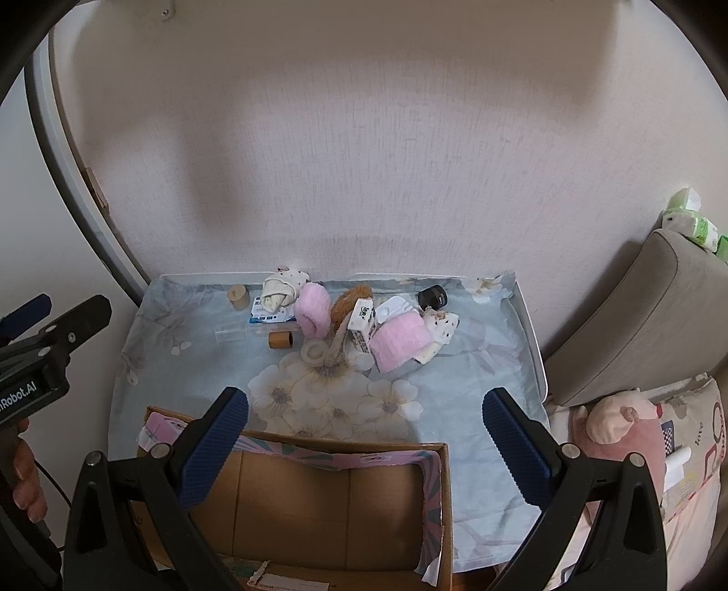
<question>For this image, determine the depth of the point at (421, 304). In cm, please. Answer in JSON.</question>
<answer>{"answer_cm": 38.6}</answer>
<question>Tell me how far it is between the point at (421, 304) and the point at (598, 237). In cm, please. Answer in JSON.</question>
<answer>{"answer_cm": 29.4}</answer>
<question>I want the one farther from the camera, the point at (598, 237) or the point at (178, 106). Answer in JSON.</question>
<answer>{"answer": "point at (598, 237)"}</answer>
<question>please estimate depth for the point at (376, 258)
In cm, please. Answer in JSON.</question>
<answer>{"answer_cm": 35.3}</answer>
